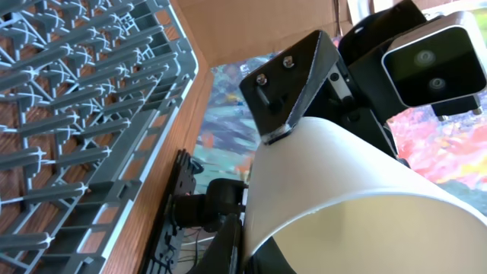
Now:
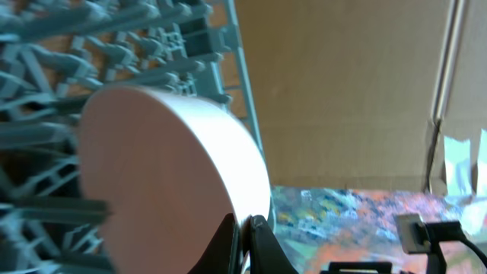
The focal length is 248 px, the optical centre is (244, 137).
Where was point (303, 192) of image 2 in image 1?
[241, 67]
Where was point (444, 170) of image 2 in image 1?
[348, 12]
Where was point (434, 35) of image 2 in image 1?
out of view
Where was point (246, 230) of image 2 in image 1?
on the gripper
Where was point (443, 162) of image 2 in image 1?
[346, 3]
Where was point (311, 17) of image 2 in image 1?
out of view
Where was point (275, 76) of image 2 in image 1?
out of view
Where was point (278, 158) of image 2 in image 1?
[210, 36]
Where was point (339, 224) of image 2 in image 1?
hidden
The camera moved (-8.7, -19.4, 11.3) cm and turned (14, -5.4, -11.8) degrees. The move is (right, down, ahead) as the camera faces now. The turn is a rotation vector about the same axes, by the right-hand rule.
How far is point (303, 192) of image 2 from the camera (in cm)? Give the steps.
Same point in image 1: (241, 67)
Lens distortion: small
With the camera's turn undone = (241, 67) rotated by (-14, 5.4, 11.8) degrees = (272, 132)
Disparity in y = 132 - 192 = -60 px
Pixels from centre = 132 - 137 = -5 px
Depth = (focal length * move down - pixels from centre * move ahead) / disparity = (248 * (-19.4) - (-5) * 11.3) / (-60) = (-4811.2 - (-56.5)) / (-60) = -4754.7 / (-60) = 79.2 cm
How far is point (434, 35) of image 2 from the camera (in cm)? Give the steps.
Same point in image 1: out of view, so can't triangulate
Depth by eye ~ 48.4 cm
